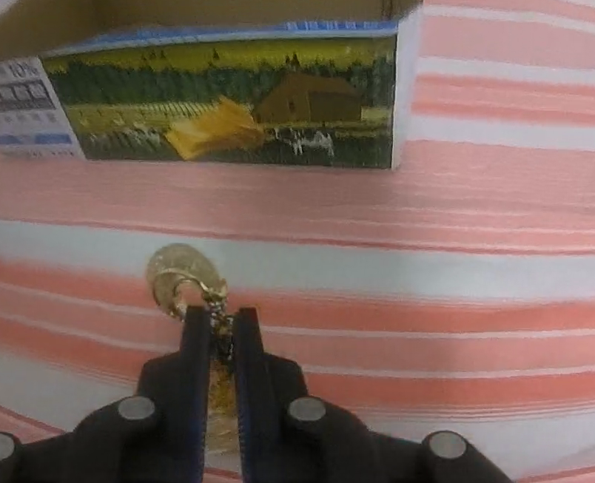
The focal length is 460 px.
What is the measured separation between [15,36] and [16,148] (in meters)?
0.10

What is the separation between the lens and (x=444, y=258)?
20.1 cm

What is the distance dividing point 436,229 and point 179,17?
0.30 m

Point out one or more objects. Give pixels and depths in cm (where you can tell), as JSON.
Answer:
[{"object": "gold chain jewelry", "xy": [186, 279]}, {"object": "pink-striped cloth", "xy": [523, 249], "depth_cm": 20.0}, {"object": "open printed cardboard box", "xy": [227, 101], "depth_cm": 21.2}]

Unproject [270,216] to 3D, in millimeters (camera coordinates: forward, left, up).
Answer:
(222, 13, 12)

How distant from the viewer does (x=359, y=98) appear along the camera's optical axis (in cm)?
20.2

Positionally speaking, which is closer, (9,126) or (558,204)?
(558,204)

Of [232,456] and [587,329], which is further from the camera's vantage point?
[587,329]

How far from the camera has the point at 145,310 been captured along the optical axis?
0.19 metres

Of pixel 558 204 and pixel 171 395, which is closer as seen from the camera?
pixel 171 395

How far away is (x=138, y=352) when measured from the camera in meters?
0.18

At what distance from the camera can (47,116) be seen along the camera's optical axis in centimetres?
23.0

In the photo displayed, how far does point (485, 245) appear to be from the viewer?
0.20 meters

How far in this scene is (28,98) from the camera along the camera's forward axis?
0.22 metres

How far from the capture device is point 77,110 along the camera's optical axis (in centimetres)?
22.4

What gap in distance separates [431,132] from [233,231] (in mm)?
133

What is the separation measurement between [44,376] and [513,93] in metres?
0.33

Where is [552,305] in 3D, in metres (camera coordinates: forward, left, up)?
(0.180, -0.116, -0.031)
